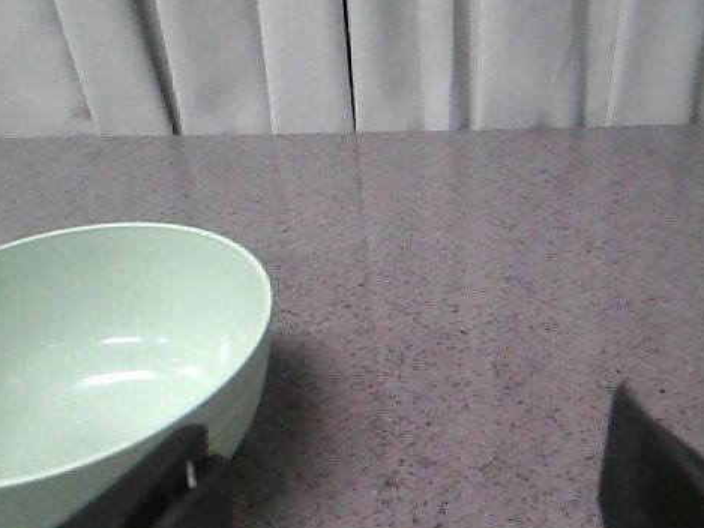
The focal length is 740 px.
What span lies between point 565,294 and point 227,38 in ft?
1.489

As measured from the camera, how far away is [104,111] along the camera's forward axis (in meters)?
0.816

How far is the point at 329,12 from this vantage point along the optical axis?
2.407 ft

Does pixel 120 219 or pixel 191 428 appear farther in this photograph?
pixel 120 219

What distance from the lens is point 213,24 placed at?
0.760 m

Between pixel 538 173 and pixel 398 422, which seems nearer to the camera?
pixel 398 422

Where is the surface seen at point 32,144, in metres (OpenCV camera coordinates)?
(-0.345, -0.129, 0.830)

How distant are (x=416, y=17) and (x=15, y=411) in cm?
51.9

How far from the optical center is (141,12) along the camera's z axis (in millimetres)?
769

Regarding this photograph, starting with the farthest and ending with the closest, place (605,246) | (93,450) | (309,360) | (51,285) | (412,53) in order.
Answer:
(412,53), (605,246), (309,360), (51,285), (93,450)

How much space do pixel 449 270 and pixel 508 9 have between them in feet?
1.016

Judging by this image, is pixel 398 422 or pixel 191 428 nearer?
pixel 191 428

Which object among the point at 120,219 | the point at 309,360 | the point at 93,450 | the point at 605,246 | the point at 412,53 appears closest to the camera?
the point at 93,450

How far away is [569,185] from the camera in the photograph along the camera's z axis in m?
0.655

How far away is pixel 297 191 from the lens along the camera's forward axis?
0.684 m

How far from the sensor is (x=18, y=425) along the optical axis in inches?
16.33

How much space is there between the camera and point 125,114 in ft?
2.679

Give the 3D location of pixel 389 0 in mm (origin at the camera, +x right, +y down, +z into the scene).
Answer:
(37, -256, 723)

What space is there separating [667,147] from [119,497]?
2.343ft

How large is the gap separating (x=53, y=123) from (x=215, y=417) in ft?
2.056

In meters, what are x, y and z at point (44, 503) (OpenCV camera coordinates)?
(-0.113, 0.088, 0.282)

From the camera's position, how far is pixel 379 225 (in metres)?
0.616

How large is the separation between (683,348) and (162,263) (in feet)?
1.044
